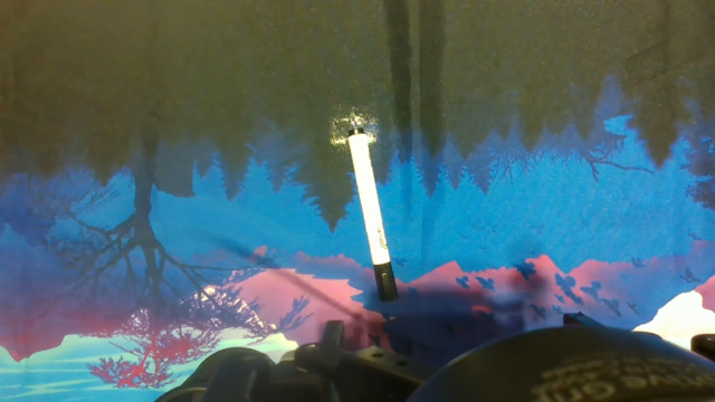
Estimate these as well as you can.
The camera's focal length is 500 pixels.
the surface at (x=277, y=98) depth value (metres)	0.425
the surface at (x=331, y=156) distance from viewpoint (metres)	0.426
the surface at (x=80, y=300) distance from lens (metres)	0.428
